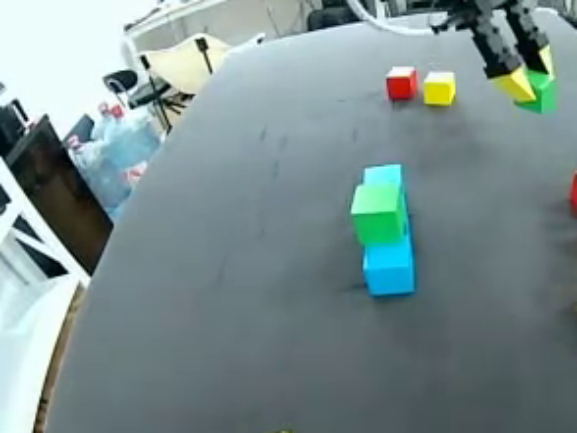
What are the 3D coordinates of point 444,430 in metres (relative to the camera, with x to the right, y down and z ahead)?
(0.082, 0.120, 0.197)

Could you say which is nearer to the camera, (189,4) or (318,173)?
(318,173)

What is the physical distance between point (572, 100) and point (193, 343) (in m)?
0.479

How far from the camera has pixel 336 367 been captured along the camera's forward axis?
0.253 meters

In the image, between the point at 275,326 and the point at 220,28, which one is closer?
the point at 275,326

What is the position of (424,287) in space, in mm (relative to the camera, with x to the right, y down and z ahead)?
(95, 49, 274)

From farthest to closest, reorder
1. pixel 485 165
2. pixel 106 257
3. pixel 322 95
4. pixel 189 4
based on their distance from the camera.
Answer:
pixel 189 4
pixel 322 95
pixel 106 257
pixel 485 165

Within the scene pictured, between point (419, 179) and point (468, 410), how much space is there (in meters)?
0.219

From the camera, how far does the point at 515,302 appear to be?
23.9cm

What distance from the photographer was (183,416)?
26.7cm

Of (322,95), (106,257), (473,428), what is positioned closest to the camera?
(473,428)

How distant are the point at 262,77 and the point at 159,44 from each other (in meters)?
2.857

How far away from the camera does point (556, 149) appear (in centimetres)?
34.0

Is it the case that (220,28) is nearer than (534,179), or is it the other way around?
(534,179)

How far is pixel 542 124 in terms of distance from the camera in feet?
1.229

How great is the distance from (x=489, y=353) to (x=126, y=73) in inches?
91.70

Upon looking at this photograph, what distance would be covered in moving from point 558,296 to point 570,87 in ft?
1.124

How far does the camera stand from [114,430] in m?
0.280

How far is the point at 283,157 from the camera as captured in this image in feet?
1.509

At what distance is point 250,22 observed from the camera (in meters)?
3.034

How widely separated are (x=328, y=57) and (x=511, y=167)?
421 mm

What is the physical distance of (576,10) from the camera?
2044 millimetres

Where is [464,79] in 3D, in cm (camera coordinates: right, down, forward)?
(21.4, -18.8, 48.9)
